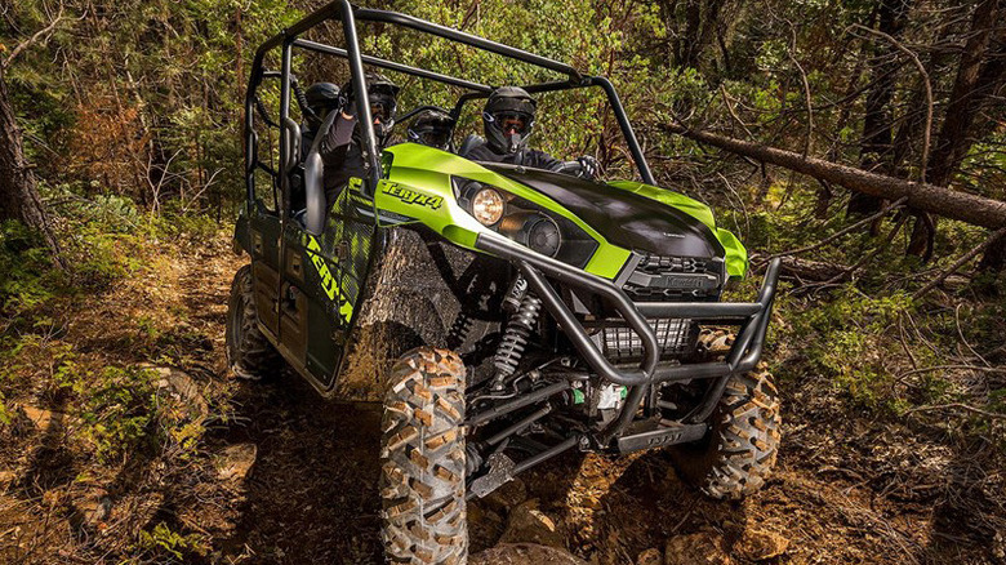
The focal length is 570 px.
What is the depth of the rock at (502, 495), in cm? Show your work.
Endpoints: (488, 507), (525, 483)
Real size ≈ 22.3 cm
Size in pixels = √((525 - 488)² + (507 - 483)²) = 44 px
Distance = focal length × real size / size in pixels = 570 × 22.3 / 44 = 288.9 cm
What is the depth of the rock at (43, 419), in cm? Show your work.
Endpoints: (20, 408), (60, 419)
Real size ≈ 23.4 cm
Size in pixels = √((60 - 20)² + (419 - 408)²) = 41 px
Distance = focal length × real size / size in pixels = 570 × 23.4 / 41 = 325.3 cm
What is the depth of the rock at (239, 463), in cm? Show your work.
Endpoints: (217, 460), (256, 460)
Real size ≈ 20.9 cm
Size in pixels = 256 - 217 = 39 px
Distance = focal length × real size / size in pixels = 570 × 20.9 / 39 = 305.5 cm
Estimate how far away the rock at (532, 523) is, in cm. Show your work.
Endpoints: (499, 542), (565, 542)
Real size ≈ 30.4 cm
Size in pixels = 565 - 499 = 66 px
Distance = focal length × real size / size in pixels = 570 × 30.4 / 66 = 262.5 cm
